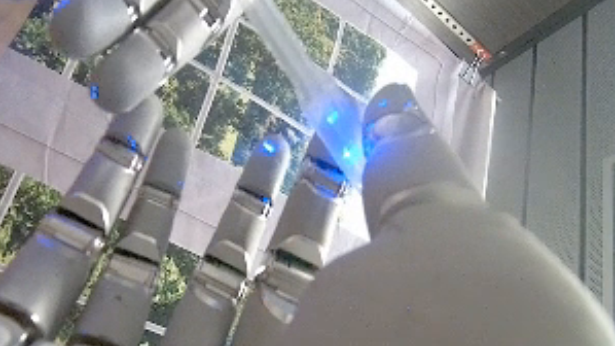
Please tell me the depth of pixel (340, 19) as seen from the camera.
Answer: About 98.8 cm.
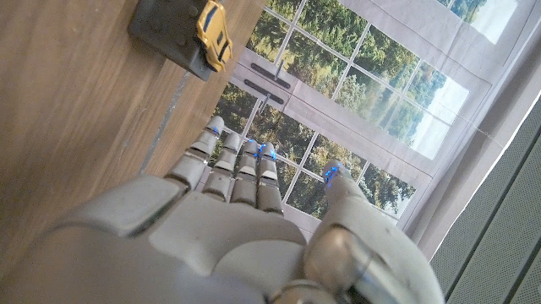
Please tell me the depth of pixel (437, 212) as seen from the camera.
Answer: About 64.7 cm.
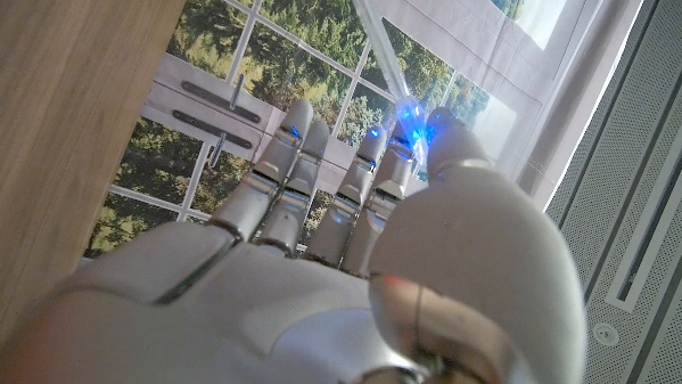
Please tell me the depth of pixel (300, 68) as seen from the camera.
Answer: About 47.0 cm.
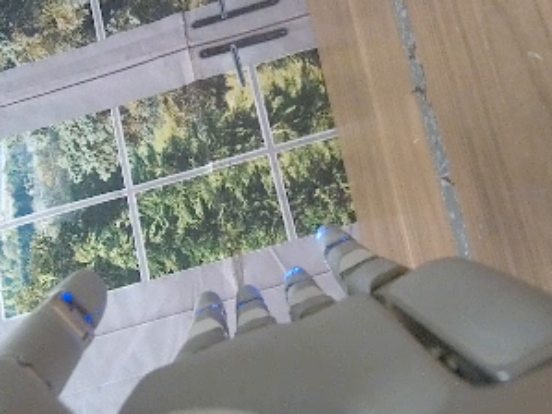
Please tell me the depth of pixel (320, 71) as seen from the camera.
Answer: About 57.8 cm.
